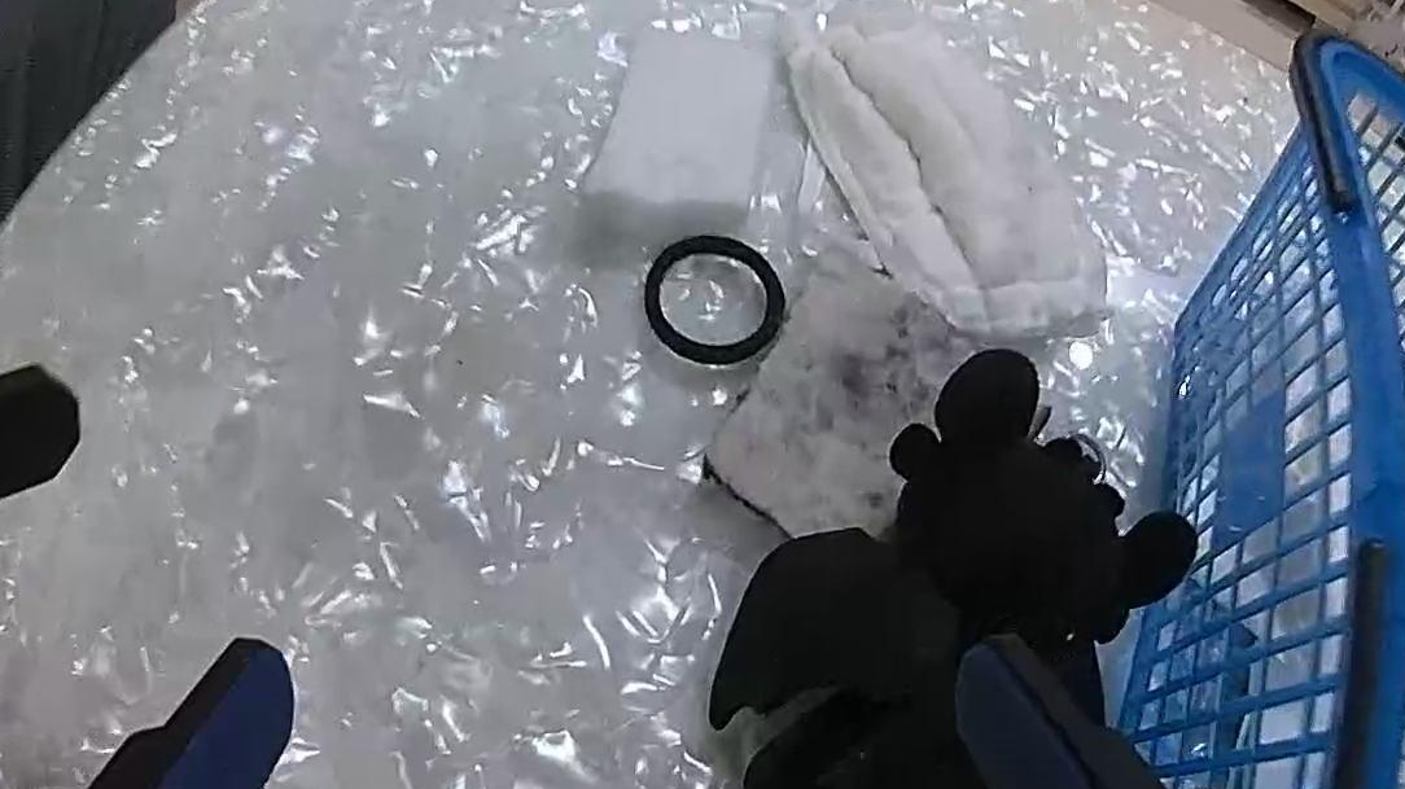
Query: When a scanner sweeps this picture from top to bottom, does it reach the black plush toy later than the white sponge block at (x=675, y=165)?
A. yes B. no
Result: A
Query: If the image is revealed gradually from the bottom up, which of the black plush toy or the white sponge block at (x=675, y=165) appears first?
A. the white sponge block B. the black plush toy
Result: B
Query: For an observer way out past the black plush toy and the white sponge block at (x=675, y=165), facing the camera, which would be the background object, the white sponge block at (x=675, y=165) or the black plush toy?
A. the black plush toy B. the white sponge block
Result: A
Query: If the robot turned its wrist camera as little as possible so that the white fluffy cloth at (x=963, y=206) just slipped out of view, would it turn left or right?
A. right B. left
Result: B
